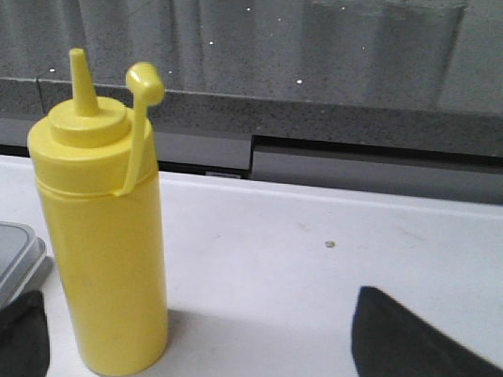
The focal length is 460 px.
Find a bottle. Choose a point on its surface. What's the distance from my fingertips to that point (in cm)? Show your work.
Where the fingertips would meet: at (212, 324), depth ≈ 11.7 cm
Bottle: at (93, 154), depth ≈ 20.7 cm
Ahead = object depth − fingertip depth = 20.7 − 11.7 = 9.0 cm
Right of the fingertips ≈ -5.1 cm
Down from the fingertips ≈ -5.1 cm
Distance = √(ahead² + right² + down²) = √(9.0² + (-5.1)² + (-5.1)²) = 11.5 cm
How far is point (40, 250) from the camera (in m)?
0.368
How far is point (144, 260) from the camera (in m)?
0.242
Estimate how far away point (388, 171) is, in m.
0.467
